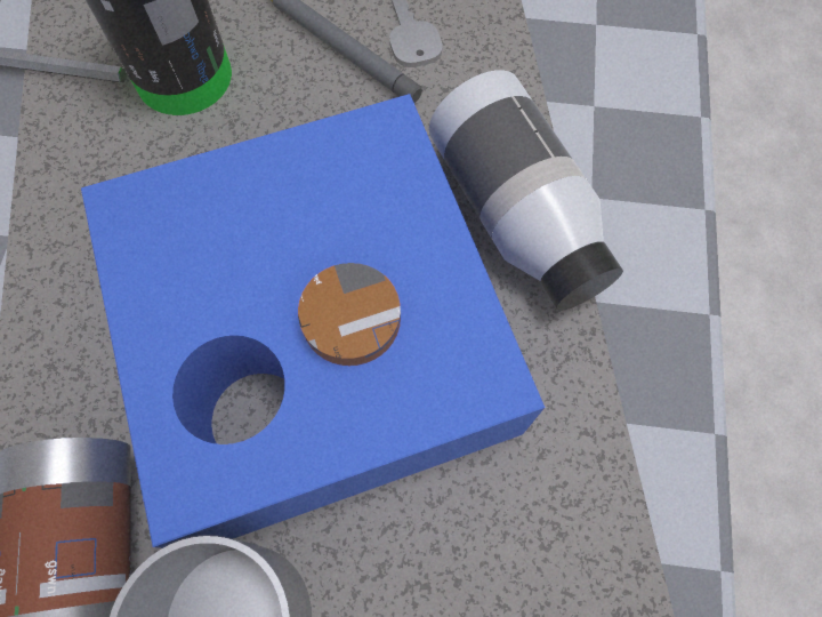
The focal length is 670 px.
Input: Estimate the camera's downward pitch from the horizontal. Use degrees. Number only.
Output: 69
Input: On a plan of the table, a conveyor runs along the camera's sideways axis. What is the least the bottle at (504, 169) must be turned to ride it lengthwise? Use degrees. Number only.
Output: 64
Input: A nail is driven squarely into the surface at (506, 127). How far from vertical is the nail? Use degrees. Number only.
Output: 6
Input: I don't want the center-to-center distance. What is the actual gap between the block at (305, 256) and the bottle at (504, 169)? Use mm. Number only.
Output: 8
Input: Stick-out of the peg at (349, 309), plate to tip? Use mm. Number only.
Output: 9
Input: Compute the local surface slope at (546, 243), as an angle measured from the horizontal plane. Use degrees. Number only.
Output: 46
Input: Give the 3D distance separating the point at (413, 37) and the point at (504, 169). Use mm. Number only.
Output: 116
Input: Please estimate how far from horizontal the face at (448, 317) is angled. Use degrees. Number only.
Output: 0
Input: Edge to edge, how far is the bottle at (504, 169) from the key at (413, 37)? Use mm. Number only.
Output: 49
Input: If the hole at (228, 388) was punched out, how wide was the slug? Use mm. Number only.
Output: 38
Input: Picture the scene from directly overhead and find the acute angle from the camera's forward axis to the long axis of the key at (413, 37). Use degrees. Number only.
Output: 16
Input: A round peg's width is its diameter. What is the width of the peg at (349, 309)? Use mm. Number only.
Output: 35
